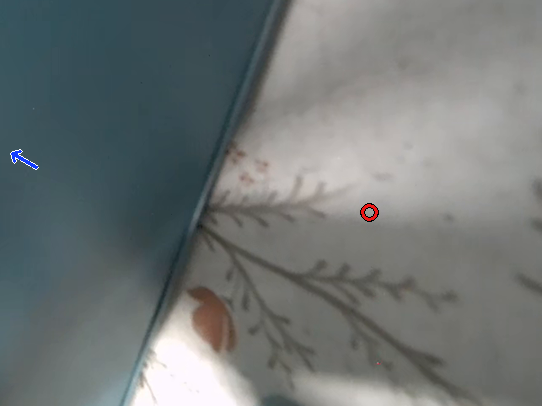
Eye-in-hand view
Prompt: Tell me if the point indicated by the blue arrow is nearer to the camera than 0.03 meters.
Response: no

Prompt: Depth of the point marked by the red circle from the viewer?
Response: Close to 0.085 meters.

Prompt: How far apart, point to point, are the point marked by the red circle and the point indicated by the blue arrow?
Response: Best guess: 0.049 meters.

